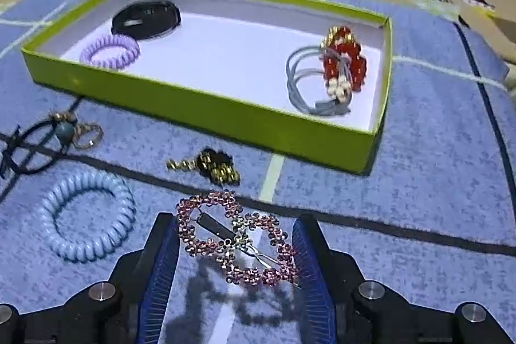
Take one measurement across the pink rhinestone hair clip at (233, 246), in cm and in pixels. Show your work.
True size ≈ 2.2 cm
Opposite edges: (222, 267), (254, 213)
Size in pixels = √((254 − 222)² + (267 − 213)²) = 63 px
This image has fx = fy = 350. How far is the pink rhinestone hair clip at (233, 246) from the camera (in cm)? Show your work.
Depth = focal length × true size ÷ size in pixels = 350 × 2.2 ÷ 63 = 12.2 cm
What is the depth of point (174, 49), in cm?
29.0
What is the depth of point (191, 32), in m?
0.308
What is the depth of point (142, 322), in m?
0.071
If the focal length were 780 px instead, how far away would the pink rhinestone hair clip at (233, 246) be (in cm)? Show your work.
Depth = focal length × true size ÷ size in pixels = 780 × 2.2 ÷ 63 = 27.2 cm
